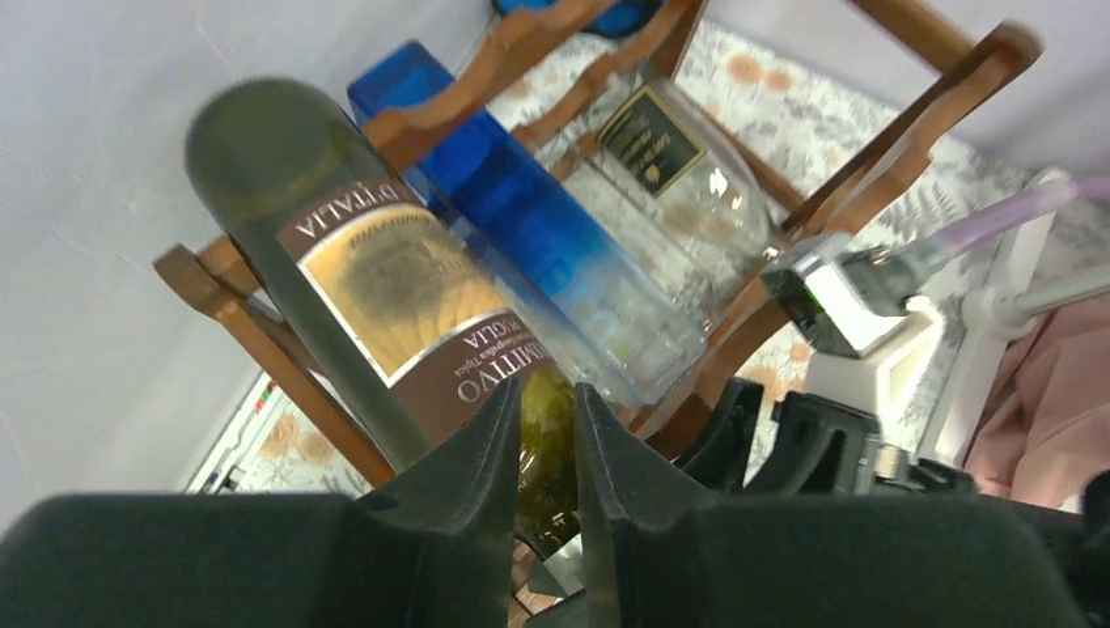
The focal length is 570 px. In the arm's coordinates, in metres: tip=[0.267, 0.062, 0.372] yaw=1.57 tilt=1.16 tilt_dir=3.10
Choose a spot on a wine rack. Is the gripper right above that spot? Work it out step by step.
Wine rack: pixel (210, 278)
Where the gripper would land: (538, 414)
Offset right in the image ~ -0.146 m
Offset up in the image ~ 0.066 m
Image right, in the arm's axes = (cos(yaw), sin(yaw)) = (cos(1.57), sin(1.57)) = (0.001, 1.000)
Image up, in the arm's axes = (-sin(yaw), cos(yaw)) = (-1.000, 0.001)
Move = offset right * image right + offset up * image up = -0.146 * (0.001, 1.000) + 0.066 * (-1.000, 0.001) = (-0.066, -0.146) m
Goal = tip + move = (0.267, 0.062) + (-0.066, -0.146) = (0.201, -0.084) m
Distance to move = sqrt((-0.066)**2 + (-0.146)**2) = 0.160 m
Lined up (within 0.02 m)? 0.160 >= 0.02, so no
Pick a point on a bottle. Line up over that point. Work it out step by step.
Bottle: pixel (410, 330)
Where the gripper would land: (538, 414)
Offset right in the image ~ -0.045 m
Offset up in the image ~ 0.027 m
Image right, in the arm's axes = (cos(yaw), sin(yaw)) = (cos(1.57), sin(1.57)) = (0.001, 1.000)
Image up, in the arm's axes = (-sin(yaw), cos(yaw)) = (-1.000, 0.001)
Move = offset right * image right + offset up * image up = -0.045 * (0.001, 1.000) + 0.027 * (-1.000, 0.001) = (-0.027, -0.045) m
Goal = tip + move = (0.267, 0.062) + (-0.027, -0.045) = (0.240, 0.017) m
Distance to move = sqrt((-0.027)**2 + (-0.045)**2) = 0.052 m
Lined up already (within 0.02 m)? 0.052 >= 0.02, so no
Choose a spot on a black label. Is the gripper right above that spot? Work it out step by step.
Black label: pixel (645, 138)
Where the gripper would land: (538, 414)
Offset right in the image ~ 0.105 m
Offset up in the image ~ 0.271 m
Image right, in the arm's axes = (cos(yaw), sin(yaw)) = (cos(1.57), sin(1.57)) = (0.001, 1.000)
Image up, in the arm's axes = (-sin(yaw), cos(yaw)) = (-1.000, 0.001)
Move = offset right * image right + offset up * image up = 0.105 * (0.001, 1.000) + 0.271 * (-1.000, 0.001) = (-0.271, 0.105) m
Goal = tip + move = (0.267, 0.062) + (-0.271, 0.105) = (-0.004, 0.167) m
Distance to move = sqrt((-0.271)**2 + 0.105**2) = 0.291 m
Lined up (within 0.02 m)? 0.291 >= 0.02, so no
